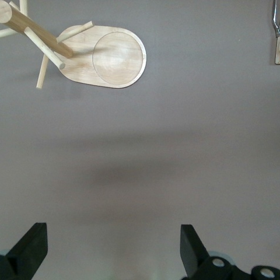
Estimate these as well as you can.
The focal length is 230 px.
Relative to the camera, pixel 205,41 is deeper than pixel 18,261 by 42.5 cm.
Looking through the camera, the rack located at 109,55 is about 52.7 cm away.
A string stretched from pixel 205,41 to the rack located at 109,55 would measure 22.5 cm.
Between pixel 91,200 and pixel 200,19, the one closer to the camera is pixel 200,19.
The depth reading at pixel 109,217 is 62.5 cm.
